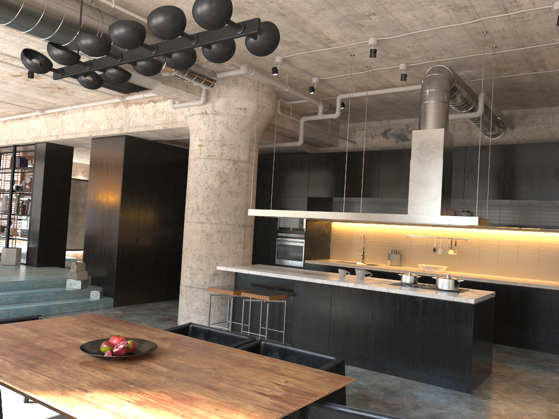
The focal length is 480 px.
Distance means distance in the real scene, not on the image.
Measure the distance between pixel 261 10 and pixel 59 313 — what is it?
218 inches

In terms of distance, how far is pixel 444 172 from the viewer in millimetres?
5482

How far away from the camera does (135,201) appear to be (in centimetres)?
871

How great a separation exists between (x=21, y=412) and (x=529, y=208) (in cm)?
766

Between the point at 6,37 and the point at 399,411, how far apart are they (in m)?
5.26

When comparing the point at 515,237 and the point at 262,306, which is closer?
the point at 262,306

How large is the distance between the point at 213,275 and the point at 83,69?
4295 mm

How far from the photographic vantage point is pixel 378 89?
7291 mm

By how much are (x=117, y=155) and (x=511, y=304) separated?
690 cm

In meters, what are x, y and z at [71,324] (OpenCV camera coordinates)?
(-1.53, 0.84, 3.55)

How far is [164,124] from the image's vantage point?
7.74 metres

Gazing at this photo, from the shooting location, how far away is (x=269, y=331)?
6.71m

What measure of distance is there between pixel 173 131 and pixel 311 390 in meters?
6.21

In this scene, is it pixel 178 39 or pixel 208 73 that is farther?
pixel 208 73

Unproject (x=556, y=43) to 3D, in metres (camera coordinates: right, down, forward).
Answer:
(3.06, -1.83, 5.35)

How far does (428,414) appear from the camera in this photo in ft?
13.9

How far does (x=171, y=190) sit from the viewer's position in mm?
9401

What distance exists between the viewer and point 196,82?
19.9ft

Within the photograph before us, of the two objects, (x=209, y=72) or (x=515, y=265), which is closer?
(x=209, y=72)

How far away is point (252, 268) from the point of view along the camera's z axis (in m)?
6.84

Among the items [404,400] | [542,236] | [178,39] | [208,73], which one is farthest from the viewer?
[542,236]

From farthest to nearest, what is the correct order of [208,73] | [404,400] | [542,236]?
1. [542,236]
2. [208,73]
3. [404,400]

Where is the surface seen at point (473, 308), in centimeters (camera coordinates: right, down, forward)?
(195, 100, 488)
